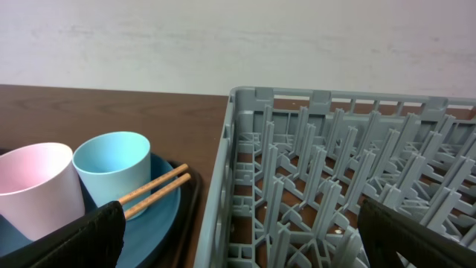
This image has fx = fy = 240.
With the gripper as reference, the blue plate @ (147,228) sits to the left.
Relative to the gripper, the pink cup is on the left.
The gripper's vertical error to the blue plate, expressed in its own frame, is 14.2 centimetres down.
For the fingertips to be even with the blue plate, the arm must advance 13.2 centimetres.
